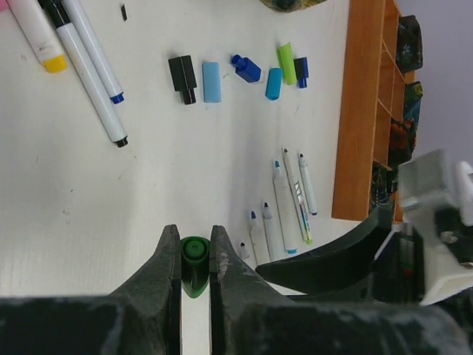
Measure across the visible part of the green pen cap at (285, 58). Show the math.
True span ≈ 3.9 cm
Endpoints: (283, 45), (291, 84)
Apparent span = √((291 − 283)² + (84 − 45)²) = 40 px
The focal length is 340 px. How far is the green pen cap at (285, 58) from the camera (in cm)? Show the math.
Distance from the camera = focal length × true span / apparent span = 340 × 3.9 / 40 = 33.1 cm
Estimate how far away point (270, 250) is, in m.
0.357
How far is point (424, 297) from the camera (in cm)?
19.0
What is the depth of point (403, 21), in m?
0.538
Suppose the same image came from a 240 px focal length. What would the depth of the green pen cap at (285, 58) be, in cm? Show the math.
Distance from the camera = focal length × true span / apparent span = 240 × 3.9 / 40 = 23.4 cm
